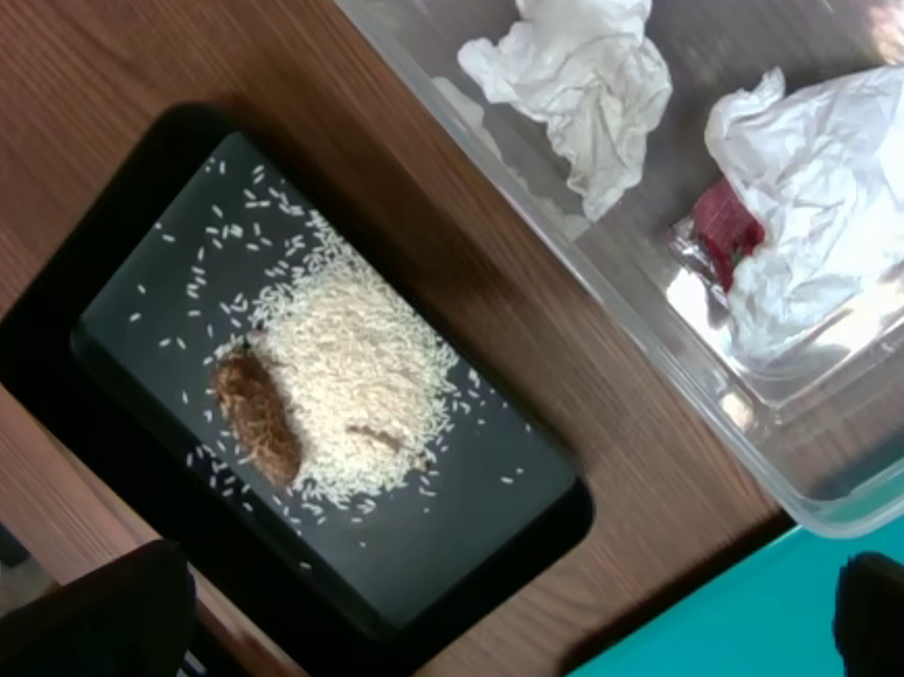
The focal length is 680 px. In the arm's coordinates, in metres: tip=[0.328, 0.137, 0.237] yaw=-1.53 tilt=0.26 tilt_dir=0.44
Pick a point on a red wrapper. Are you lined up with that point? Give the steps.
Red wrapper: pixel (724, 225)
Where the gripper would land: (568, 304)
Gap right in the image ≈ 0.064 m
Gap up in the image ≈ 0.040 m
Image right, in the arm's axes = (cos(yaw), sin(yaw)) = (cos(-1.53), sin(-1.53)) = (0.041, -0.999)
Image up, in the arm's axes = (-sin(yaw), cos(yaw)) = (0.999, 0.041)
Move = gap right × image right + gap up × image up = 0.064 × (0.041, -0.999) + 0.040 × (0.999, 0.041) = (0.043, -0.062) m
New position = tip + move = (0.328, 0.137) + (0.043, -0.062) = (0.371, 0.075) m
Distance to move = √(0.043² + (-0.062)²) = 0.075 m
Lined up (within 0.02 m)? 0.075 ≥ 0.02, so no
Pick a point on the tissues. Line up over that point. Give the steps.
Tissues: pixel (568, 67)
Where the gripper would land: (568, 304)
Gap right in the image ≈ -0.002 m
Gap up in the image ≈ 0.105 m
Image right, in the arm's axes = (cos(yaw), sin(yaw)) = (cos(-1.53), sin(-1.53)) = (0.041, -0.999)
Image up, in the arm's axes = (-sin(yaw), cos(yaw)) = (0.999, 0.041)
Move = gap right × image right + gap up × image up = -0.002 × (0.041, -0.999) + 0.105 × (0.999, 0.041) = (0.105, 0.006) m
New position = tip + move = (0.328, 0.137) + (0.105, 0.006) = (0.433, 0.143) m
Distance to move = √(0.105² + 0.006²) = 0.105 m
Lined up before moving (within 0.02 m)? 0.105 ≥ 0.02, so no
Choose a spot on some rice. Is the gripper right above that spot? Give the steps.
Rice: pixel (362, 381)
Where the gripper would land: (568, 304)
Gap right in the image ≈ -0.105 m
Gap up in the image ≈ -0.042 m
Image right, in the arm's axes = (cos(yaw), sin(yaw)) = (cos(-1.53), sin(-1.53)) = (0.041, -0.999)
Image up, in the arm's axes = (-sin(yaw), cos(yaw)) = (0.999, 0.041)
Move = gap right × image right + gap up × image up = -0.105 × (0.041, -0.999) + (-0.042) × (0.999, 0.041) = (-0.046, 0.103) m
New position = tip + move = (0.328, 0.137) + (-0.046, 0.103) = (0.282, 0.240) m
Distance to move = √((-0.046)² + 0.103²) = 0.113 m
Lined up (within 0.02 m)? 0.113 ≥ 0.02, so no
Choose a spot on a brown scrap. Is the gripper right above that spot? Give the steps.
Brown scrap: pixel (260, 422)
Where the gripper would land: (568, 304)
Gap right in the image ≈ -0.155 m
Gap up in the image ≈ -0.062 m
Image right, in the arm's axes = (cos(yaw), sin(yaw)) = (cos(-1.53), sin(-1.53)) = (0.041, -0.999)
Image up, in the arm's axes = (-sin(yaw), cos(yaw)) = (0.999, 0.041)
Move = gap right × image right + gap up × image up = -0.155 × (0.041, -0.999) + (-0.062) × (0.999, 0.041) = (-0.068, 0.152) m
New position = tip + move = (0.328, 0.137) + (-0.068, 0.152) = (0.260, 0.289) m
Distance to move = √((-0.068)² + 0.152²) = 0.167 m
Lined up (within 0.02 m)? 0.167 ≥ 0.02, so no
